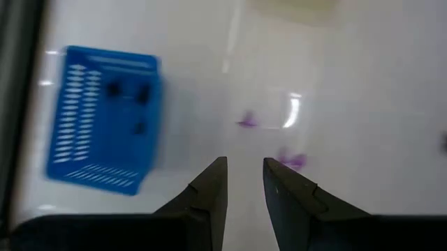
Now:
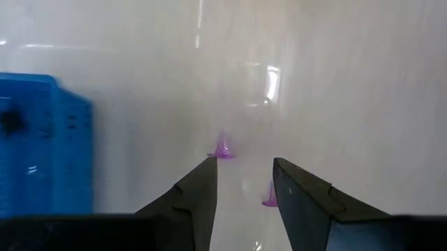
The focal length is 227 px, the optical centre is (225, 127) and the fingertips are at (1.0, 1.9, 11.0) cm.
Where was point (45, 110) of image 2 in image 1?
[136, 83]
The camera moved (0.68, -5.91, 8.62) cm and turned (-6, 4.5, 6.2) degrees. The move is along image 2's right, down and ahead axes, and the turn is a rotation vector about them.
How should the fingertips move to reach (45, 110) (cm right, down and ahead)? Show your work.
Same point in image 1: (136, 83)
Lens distortion: small
Without the rotation = (136, 83) rotated by (6, -4.5, -6.2) degrees = (106, 67)
Disparity in x = 106 - 45 = 61 px
Pixels from centre = 106 - 225 = -119 px
Depth = (focal length · move right - pixels from centre · move ahead) / disparity = (227 · 0.68 - (-119) · 8.62) / 61 = (154.36 - (-1025.78)) / 61 = 1180.14 / 61 = 19.3 cm
Right of the camera ≈ -15.5 cm
Down from the camera ≈ -1.5 cm
From the fingertips = (right, down, depth) - fingertips = (-15.5, -1.5, 19.3) - (1.0, 1.9, 11.0) = (-16.5, -3.4, 8.3) cm
Between the fingers? no
